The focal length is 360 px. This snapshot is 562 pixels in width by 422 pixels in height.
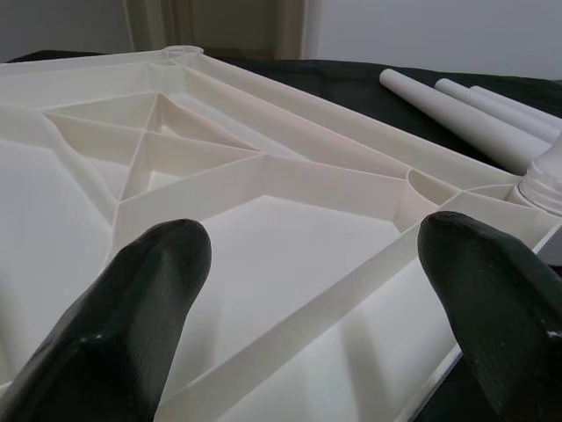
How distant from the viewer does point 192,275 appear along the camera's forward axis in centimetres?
9.2

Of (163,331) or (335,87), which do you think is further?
(335,87)

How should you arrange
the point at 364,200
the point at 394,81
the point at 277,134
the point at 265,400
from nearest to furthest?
1. the point at 265,400
2. the point at 364,200
3. the point at 277,134
4. the point at 394,81

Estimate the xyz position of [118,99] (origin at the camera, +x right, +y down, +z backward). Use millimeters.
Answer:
(-139, -89, -294)

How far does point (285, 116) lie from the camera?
311mm

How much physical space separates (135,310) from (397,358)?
0.12m

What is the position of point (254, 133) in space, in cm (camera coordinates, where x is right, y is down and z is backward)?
(-3.0, -6.9, -33.1)

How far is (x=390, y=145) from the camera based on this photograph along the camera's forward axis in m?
0.28

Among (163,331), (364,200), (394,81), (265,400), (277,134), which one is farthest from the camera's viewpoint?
(394,81)

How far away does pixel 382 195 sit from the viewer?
227 millimetres

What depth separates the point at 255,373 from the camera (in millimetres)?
131

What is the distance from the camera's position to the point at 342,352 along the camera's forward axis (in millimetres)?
151

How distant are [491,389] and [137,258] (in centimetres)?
7.5

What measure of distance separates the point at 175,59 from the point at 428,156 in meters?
0.31

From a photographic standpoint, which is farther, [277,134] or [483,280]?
[277,134]

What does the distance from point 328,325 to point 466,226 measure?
9.3 centimetres

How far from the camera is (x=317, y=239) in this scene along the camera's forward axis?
0.21 m

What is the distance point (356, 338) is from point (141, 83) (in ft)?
1.18

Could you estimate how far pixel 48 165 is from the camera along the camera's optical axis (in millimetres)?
243

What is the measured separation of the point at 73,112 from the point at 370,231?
0.791 feet

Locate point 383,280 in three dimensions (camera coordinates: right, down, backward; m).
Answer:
(0.049, 0.037, -0.180)

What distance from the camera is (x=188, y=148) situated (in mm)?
241

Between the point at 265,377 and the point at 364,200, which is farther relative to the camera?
the point at 364,200
